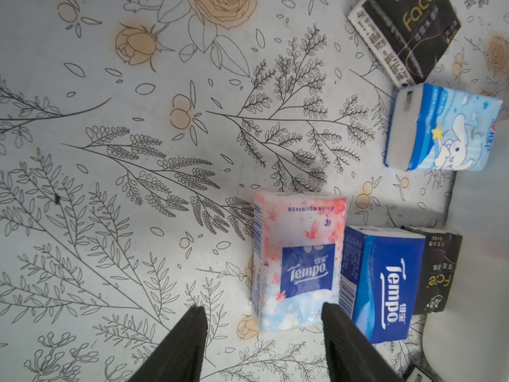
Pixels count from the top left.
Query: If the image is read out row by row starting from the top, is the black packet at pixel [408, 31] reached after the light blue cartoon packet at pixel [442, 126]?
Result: no
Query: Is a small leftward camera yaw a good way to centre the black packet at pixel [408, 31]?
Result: no
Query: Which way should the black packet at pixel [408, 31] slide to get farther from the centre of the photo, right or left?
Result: right
